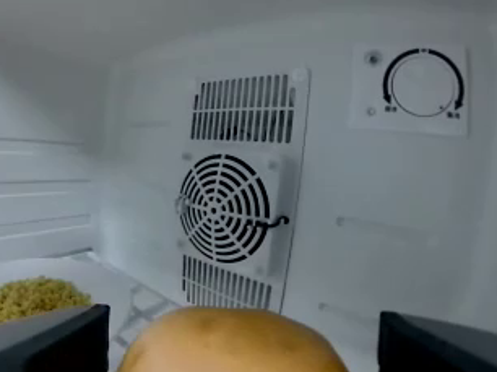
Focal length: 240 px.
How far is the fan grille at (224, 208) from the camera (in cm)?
17.5
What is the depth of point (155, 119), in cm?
22.0
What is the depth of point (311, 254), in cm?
15.4
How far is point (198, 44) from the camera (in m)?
0.185
